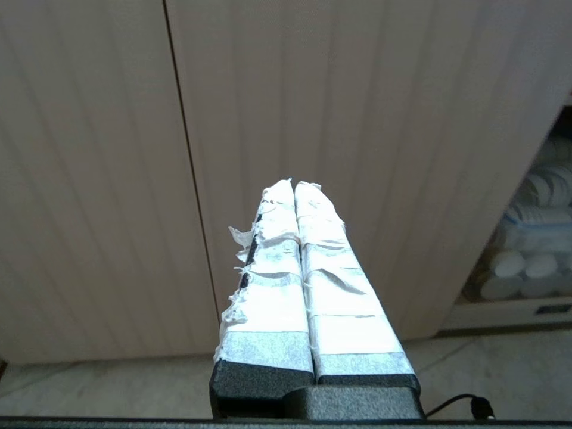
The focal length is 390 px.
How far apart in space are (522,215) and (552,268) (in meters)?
0.164

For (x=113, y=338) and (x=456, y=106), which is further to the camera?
(x=113, y=338)

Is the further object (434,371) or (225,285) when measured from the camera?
(434,371)

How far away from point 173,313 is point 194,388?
206 millimetres

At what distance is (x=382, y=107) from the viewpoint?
42.3 cm

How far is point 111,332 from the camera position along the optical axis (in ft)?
2.205

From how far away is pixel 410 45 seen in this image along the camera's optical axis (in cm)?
38.1

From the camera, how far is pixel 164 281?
1.925ft

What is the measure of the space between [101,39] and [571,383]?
38.67 inches

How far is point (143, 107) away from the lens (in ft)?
1.278

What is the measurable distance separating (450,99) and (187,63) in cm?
27.6

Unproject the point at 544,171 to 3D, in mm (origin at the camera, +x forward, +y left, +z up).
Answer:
(804, -512, 85)

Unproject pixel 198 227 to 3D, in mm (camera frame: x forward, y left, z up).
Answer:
(513, 119, -17)

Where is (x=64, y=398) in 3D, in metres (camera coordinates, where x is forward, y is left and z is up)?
(0.724, 0.436, -0.362)

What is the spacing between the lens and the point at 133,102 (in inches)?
15.16

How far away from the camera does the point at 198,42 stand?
1.162 ft

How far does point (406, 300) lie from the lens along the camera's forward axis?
0.689 metres

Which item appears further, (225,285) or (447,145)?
(225,285)

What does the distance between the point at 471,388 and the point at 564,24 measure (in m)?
0.659

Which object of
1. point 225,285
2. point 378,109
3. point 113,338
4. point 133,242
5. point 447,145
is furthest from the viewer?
point 113,338

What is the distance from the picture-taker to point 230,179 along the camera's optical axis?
0.466 metres

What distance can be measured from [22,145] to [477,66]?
1.586 feet

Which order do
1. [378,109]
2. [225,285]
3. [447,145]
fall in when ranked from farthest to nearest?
[225,285] > [447,145] > [378,109]
